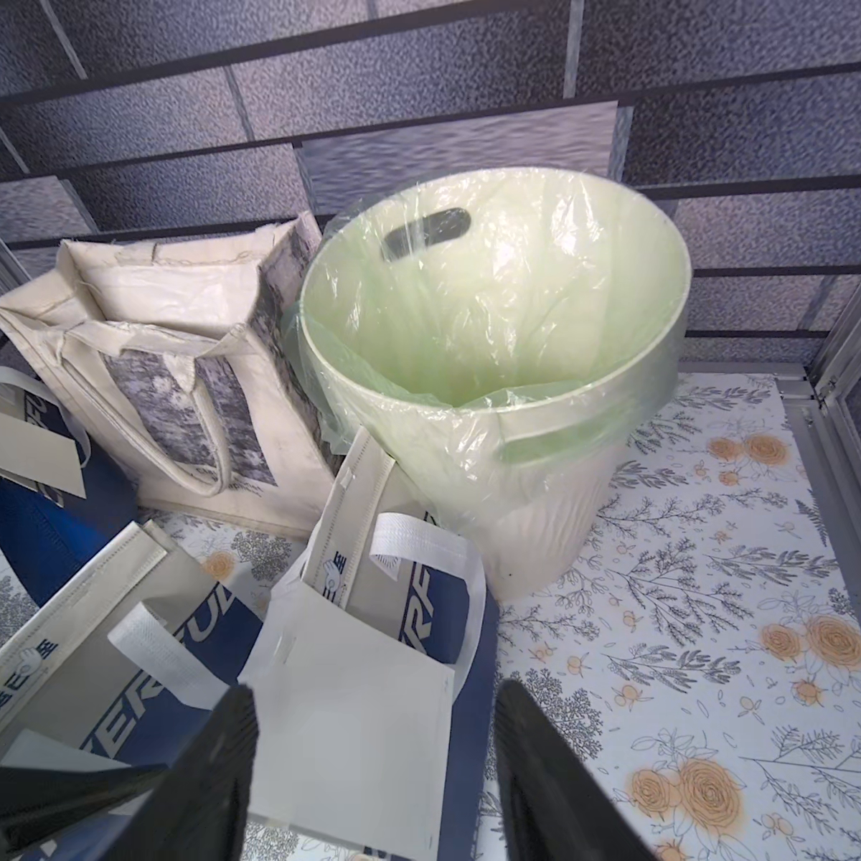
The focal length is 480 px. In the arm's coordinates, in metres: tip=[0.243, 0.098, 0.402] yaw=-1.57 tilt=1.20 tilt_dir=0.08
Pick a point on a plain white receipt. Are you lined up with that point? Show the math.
Plain white receipt: at (344, 715)
Where the gripper would land, going straight down: (465, 850)
Error right in the image ≈ -0.043 m
Error up in the image ≈ 0.037 m
Image right, in the arm's axes = (cos(yaw), sin(yaw)) = (cos(-1.57), sin(-1.57)) = (0.001, -1.000)
Image up, in the arm's axes = (-sin(yaw), cos(yaw)) = (1.000, 0.001)
Move = error right × image right + error up × image up = -0.043 × (0.001, -1.000) + 0.037 × (1.000, 0.001) = (0.037, 0.043) m
Goal = tip + move = (0.243, 0.098) + (0.037, 0.043) = (0.280, 0.141) m
Distance to move = √(0.037² + 0.043²) = 0.057 m
Lined up (within 0.02 m)? 0.057 ≥ 0.02, so no
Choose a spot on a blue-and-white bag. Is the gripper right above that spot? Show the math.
Blue-and-white bag: at (423, 597)
Where the gripper would land, going straight down: (465, 850)
Error right in the image ≈ -0.004 m
Error up in the image ≈ 0.114 m
Image right, in the arm's axes = (cos(yaw), sin(yaw)) = (cos(-1.57), sin(-1.57)) = (0.001, -1.000)
Image up, in the arm's axes = (-sin(yaw), cos(yaw)) = (1.000, 0.001)
Move = error right × image right + error up × image up = -0.004 × (0.001, -1.000) + 0.114 × (1.000, 0.001) = (0.114, 0.004) m
Goal = tip + move = (0.243, 0.098) + (0.114, 0.004) = (0.357, 0.102) m
Distance to move = √(0.114² + 0.004²) = 0.114 m
Lined up (within 0.02 m)? 0.114 ≥ 0.02, so no
